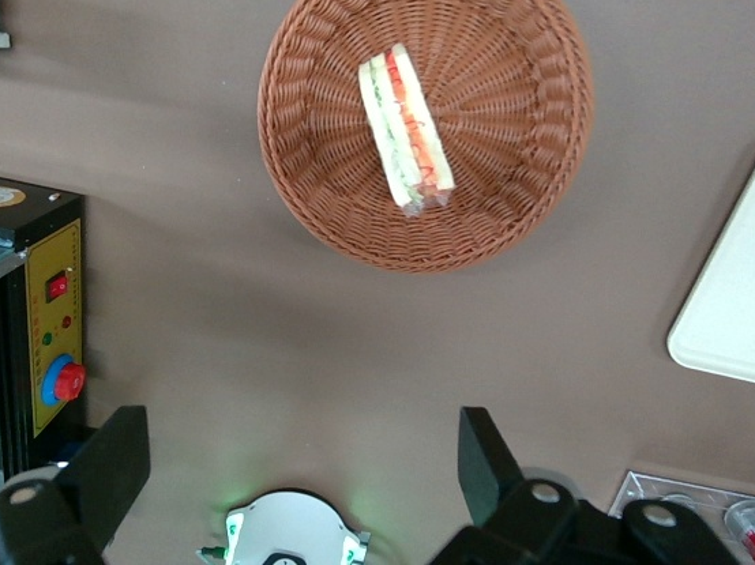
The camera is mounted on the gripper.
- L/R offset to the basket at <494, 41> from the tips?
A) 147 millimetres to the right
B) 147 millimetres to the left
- A
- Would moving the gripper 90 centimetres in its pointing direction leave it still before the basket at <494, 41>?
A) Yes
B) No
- B
